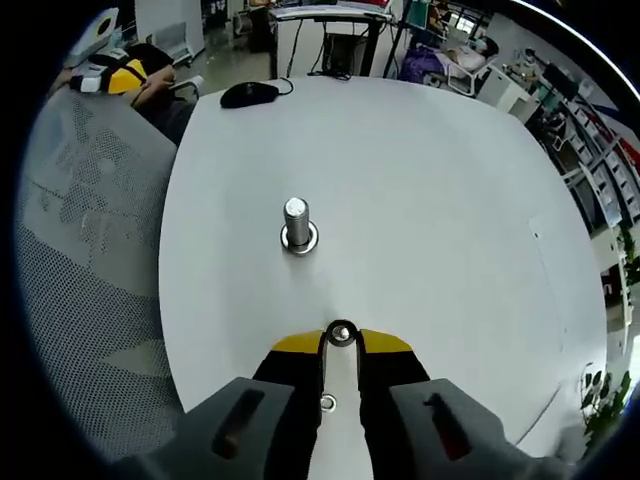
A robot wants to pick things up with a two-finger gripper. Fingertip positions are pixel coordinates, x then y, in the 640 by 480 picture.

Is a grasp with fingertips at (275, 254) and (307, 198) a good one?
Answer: Yes

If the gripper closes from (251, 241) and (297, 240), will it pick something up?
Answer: No

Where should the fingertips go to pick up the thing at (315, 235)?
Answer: [[273, 230], [321, 225]]

